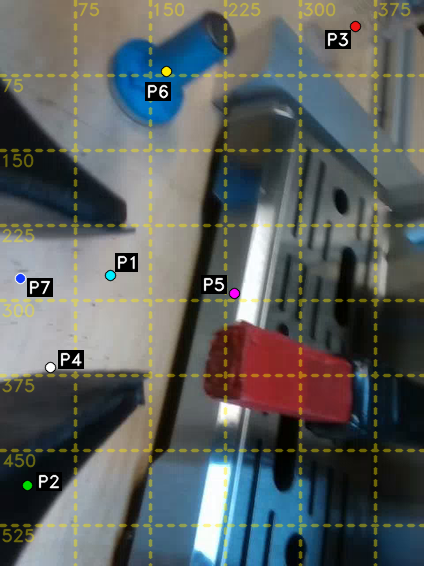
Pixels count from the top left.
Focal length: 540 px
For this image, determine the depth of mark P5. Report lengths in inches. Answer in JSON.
{"estimate_in": 12.0}

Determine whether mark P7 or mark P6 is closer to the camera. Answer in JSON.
{"estimate": "mark P7"}

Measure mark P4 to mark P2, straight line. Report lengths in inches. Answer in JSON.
{"estimate_in": 7.8}

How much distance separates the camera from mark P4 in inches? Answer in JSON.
{"estimate_in": 10.6}

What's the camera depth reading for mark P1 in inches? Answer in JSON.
{"estimate_in": 11.9}

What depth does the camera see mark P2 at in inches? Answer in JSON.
{"estimate_in": 3.0}

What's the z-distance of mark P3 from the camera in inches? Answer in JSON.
{"estimate_in": 17.6}

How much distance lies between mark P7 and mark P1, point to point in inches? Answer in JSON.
{"estimate_in": 2.1}

